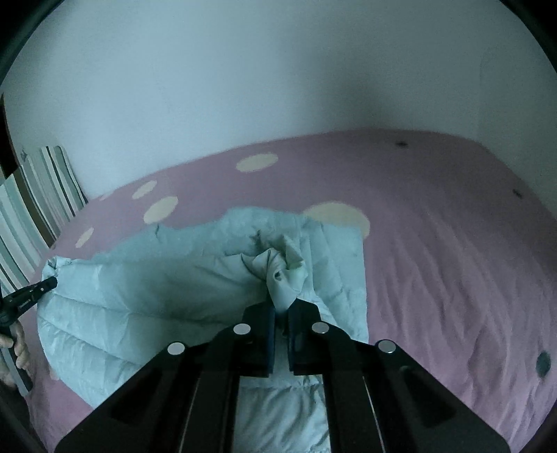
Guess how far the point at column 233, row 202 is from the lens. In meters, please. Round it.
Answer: 0.39 m
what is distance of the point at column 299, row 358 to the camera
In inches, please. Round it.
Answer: 3 in
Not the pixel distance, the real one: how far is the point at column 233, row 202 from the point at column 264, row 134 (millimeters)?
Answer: 305 mm
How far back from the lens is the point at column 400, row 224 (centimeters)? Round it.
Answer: 27 cm
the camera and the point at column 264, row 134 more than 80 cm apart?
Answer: nope
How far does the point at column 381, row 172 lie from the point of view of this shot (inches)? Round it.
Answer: 15 in
